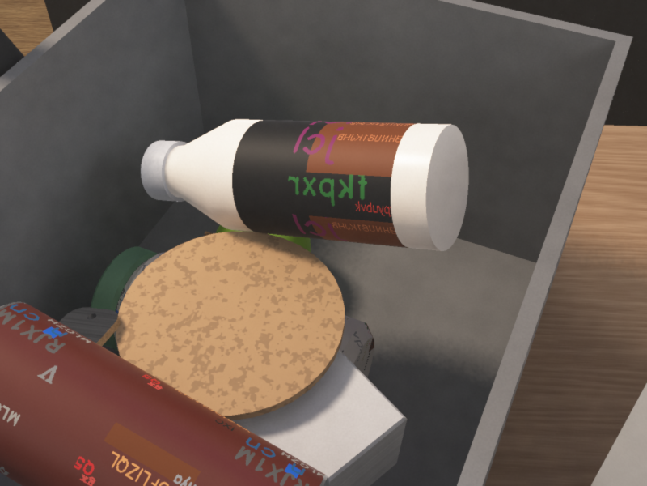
Give me the depth of the coaster near [234, 321]. Roughly is fine.
14 inches
Give me the depth of the bottle near [321, 180]. Roughly is fine.
13 inches
Give me the depth of the spot at [632, 438]. Roughly is fine.
9 inches
Give me the depth of the spot at [276, 36]. Roughly is fine.
19 inches
Give me the depth of the spot at [487, 1]. Roughly is fine.
34 inches
Give me the depth of the spot at [411, 417]. Roughly is fine.
17 inches
